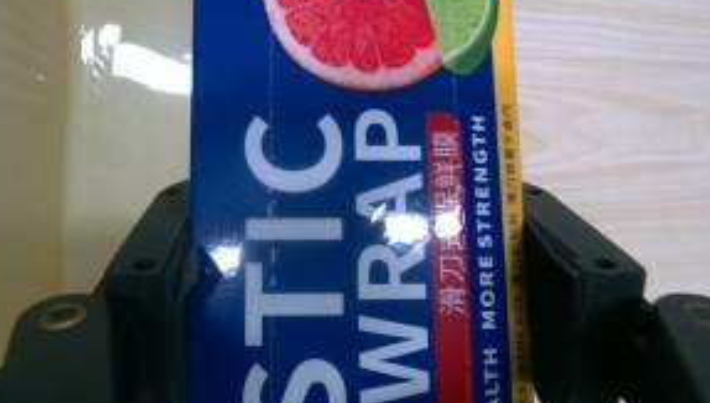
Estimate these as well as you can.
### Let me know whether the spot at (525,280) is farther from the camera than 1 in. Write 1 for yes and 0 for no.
1

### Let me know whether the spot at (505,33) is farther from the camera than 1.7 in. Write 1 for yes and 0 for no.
1

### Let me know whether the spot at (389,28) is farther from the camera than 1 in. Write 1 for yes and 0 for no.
1

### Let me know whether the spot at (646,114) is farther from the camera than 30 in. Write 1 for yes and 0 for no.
0

